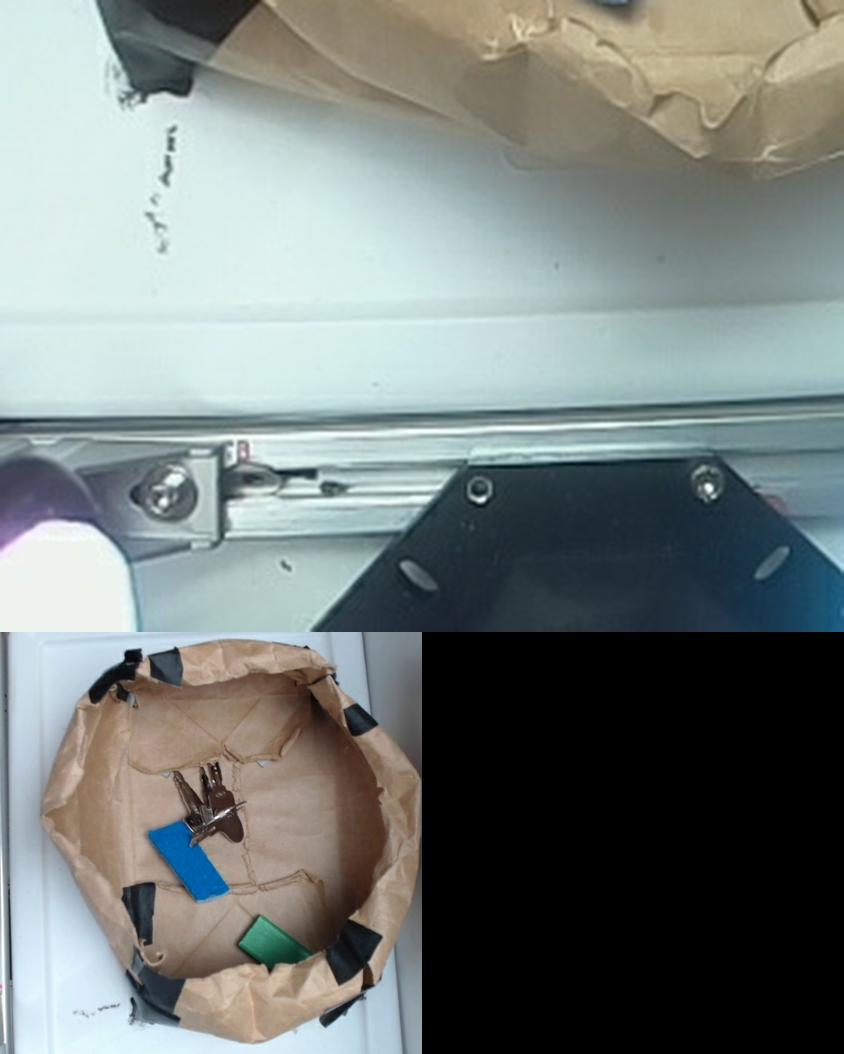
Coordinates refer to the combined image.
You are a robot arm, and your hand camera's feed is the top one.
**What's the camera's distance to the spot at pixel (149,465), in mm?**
approximately 292 mm

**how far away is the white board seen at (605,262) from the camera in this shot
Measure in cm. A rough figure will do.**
approximately 28 cm

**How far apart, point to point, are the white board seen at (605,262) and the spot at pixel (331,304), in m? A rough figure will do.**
approximately 0.08 m

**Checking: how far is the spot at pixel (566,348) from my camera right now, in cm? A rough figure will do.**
approximately 28 cm

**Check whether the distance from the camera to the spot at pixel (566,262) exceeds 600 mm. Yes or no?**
no

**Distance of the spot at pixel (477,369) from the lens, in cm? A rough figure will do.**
approximately 28 cm

